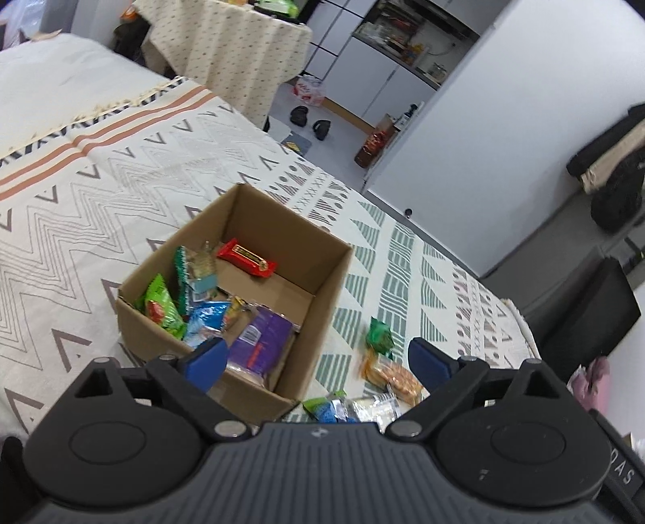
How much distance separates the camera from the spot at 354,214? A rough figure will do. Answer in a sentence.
Measured from the camera, the spot at 354,214 is 61cm away.

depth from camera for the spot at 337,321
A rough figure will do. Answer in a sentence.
The depth at the spot at 337,321 is 40cm.

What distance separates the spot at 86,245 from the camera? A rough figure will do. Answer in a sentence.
The spot at 86,245 is at a depth of 27cm.

